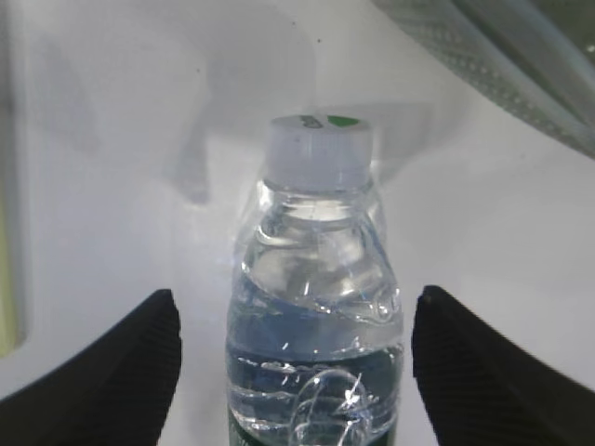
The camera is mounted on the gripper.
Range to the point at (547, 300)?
20 centimeters
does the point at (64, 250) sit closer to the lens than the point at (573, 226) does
yes
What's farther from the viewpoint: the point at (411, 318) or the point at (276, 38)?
the point at (411, 318)
